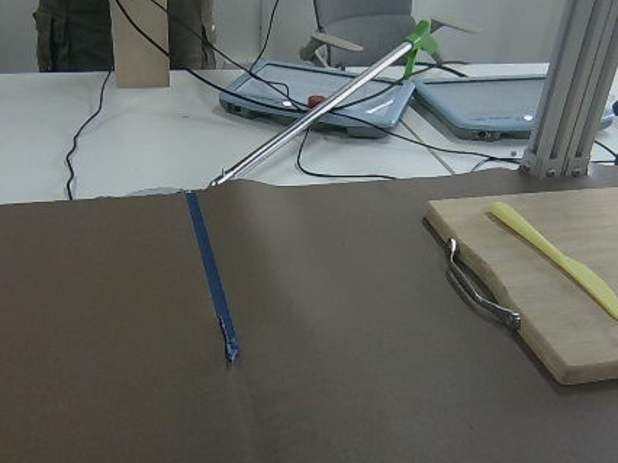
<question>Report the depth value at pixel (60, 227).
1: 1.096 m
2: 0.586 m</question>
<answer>2: 0.586 m</answer>
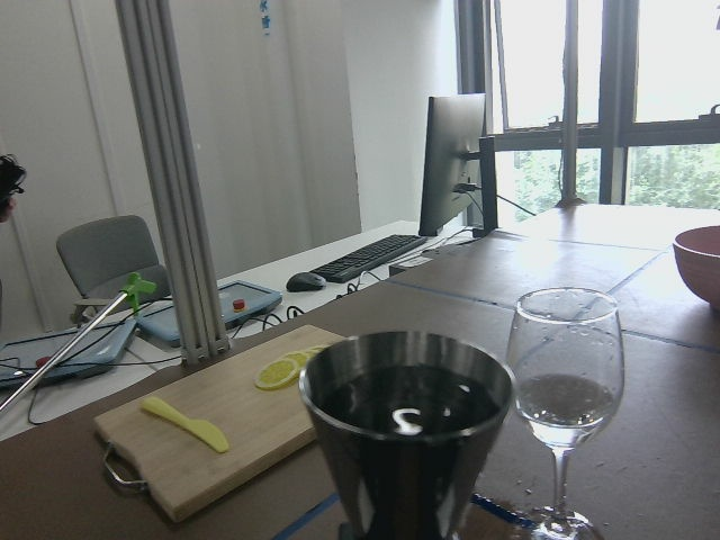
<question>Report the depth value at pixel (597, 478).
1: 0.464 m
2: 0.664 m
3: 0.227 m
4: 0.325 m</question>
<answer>1: 0.464 m</answer>
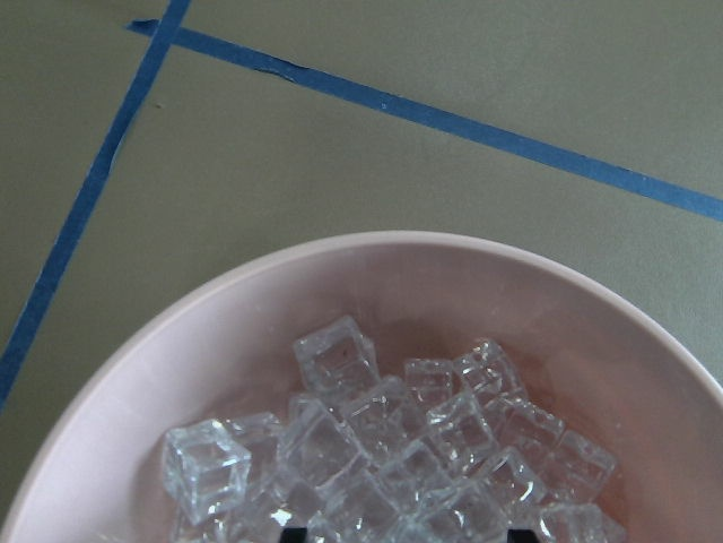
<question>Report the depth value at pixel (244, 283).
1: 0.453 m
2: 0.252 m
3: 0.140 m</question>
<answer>3: 0.140 m</answer>
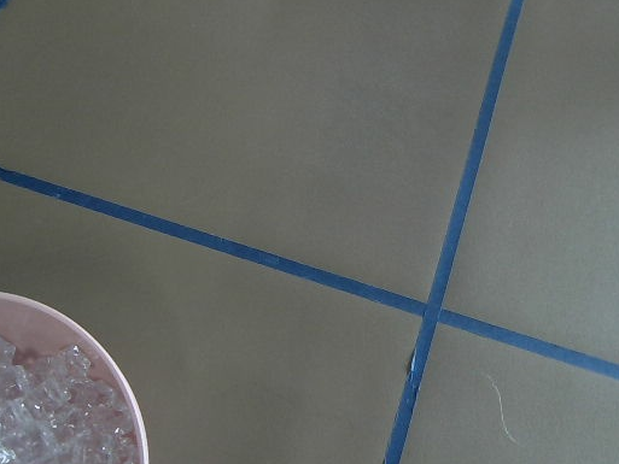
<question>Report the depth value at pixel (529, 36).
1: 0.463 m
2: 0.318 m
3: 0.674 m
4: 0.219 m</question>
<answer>1: 0.463 m</answer>
